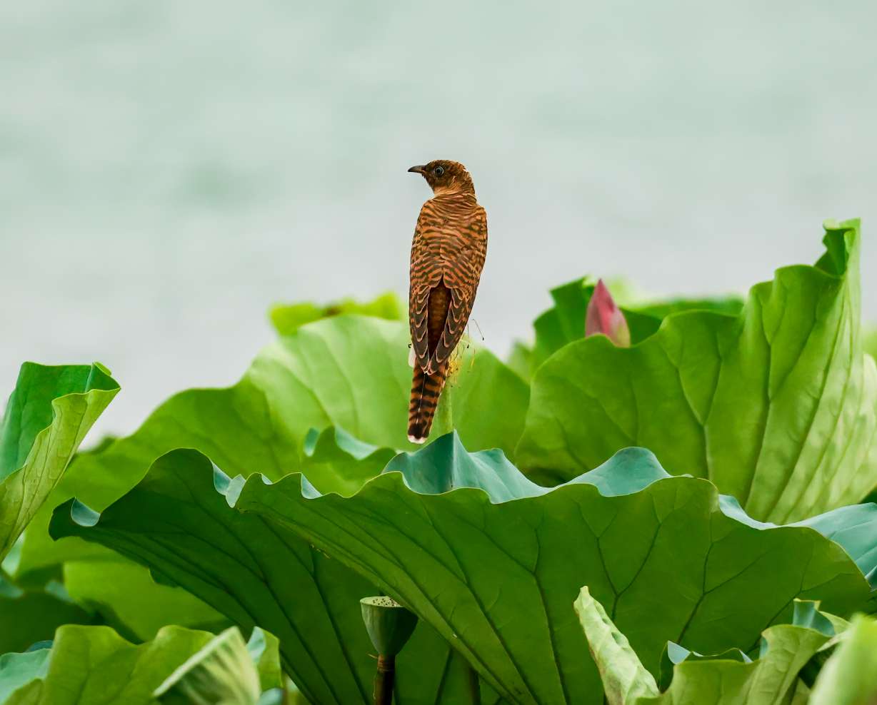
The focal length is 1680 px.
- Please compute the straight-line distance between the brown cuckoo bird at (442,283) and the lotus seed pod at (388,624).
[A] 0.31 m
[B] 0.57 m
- A
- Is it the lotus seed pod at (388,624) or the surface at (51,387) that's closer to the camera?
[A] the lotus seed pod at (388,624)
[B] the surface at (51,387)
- A
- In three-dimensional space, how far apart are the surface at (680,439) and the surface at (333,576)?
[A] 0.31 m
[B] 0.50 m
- B
